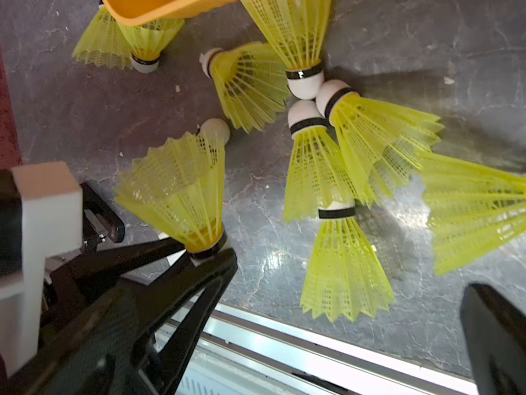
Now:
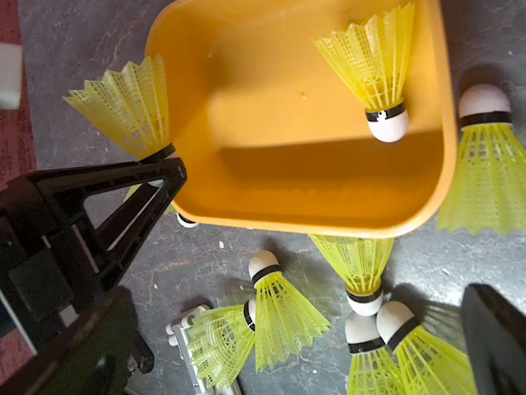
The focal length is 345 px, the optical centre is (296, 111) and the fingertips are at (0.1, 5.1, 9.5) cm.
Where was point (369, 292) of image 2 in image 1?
[306, 66]
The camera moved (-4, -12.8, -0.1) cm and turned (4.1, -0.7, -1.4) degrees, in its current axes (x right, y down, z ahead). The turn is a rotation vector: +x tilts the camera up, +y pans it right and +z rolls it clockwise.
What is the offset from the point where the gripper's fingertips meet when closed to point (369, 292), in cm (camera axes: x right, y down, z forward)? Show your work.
Same point in image 1: (306, 66)
Lens distortion: small, but non-square pixels can throw off triangulation
Depth by eye ≈ 24.1 cm
Right of the camera ≈ 5.1 cm
Down from the camera ≈ 11.8 cm
From the fingertips = (right, down, depth) - fingertips = (5.1, 11.8, 24.1) - (0.1, 5.1, 9.5) = (5.0, 6.7, 14.6) cm
Between the fingers? no
